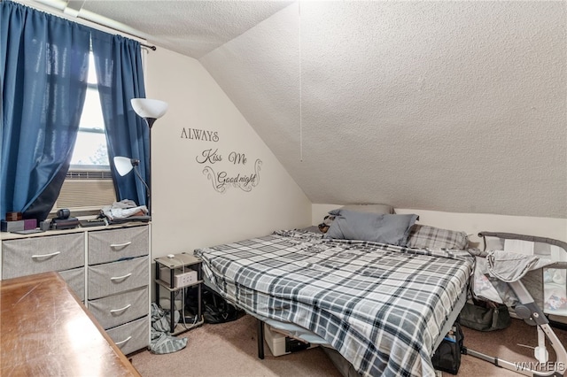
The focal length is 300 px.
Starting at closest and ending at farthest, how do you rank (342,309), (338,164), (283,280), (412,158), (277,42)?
(342,309) → (283,280) → (277,42) → (412,158) → (338,164)

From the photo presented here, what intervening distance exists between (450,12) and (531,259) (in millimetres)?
1571

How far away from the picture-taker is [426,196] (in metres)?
3.07

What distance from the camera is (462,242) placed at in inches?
110

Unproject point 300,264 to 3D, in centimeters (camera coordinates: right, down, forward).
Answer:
(14, 61, 237)

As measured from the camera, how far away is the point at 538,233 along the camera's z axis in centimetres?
260

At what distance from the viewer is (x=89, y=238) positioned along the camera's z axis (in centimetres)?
189

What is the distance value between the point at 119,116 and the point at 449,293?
105 inches

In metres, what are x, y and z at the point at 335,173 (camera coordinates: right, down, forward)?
(0.60, -0.17, 3.43)

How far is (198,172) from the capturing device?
9.64ft

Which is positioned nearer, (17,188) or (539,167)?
(17,188)

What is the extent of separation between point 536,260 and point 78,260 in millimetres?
2848

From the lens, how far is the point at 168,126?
8.91 feet

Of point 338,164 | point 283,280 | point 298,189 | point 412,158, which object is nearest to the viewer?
point 283,280

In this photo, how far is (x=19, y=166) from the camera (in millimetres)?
1874

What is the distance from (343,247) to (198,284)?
4.62 ft

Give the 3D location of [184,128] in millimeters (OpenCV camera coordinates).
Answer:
(-943, -571, 2828)

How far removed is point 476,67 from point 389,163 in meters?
1.19

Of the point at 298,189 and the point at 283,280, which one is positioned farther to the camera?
the point at 298,189

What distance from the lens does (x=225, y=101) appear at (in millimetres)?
3191

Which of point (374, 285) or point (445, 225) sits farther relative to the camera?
point (445, 225)

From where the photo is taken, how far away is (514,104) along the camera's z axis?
77.5 inches

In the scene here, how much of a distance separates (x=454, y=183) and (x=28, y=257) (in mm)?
3257
